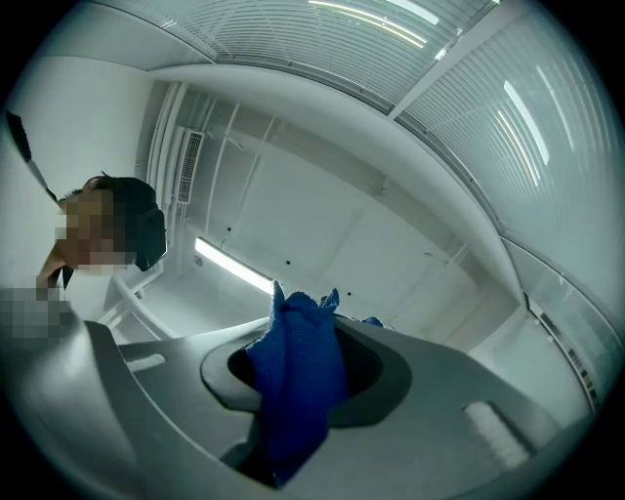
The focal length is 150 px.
From the camera, how far is the spot at (279, 255)? (Unit: m) Tell me briefly.
Answer: 2.09 metres, roughly.
Which sits in front relative to the camera, the spot at (427, 145) or the spot at (267, 116)? Tell me briefly.
Answer: The spot at (427, 145).
Depth reading at the spot at (362, 276)? (Unit: m) Tell me briefly.
Answer: Depth: 2.02 metres.
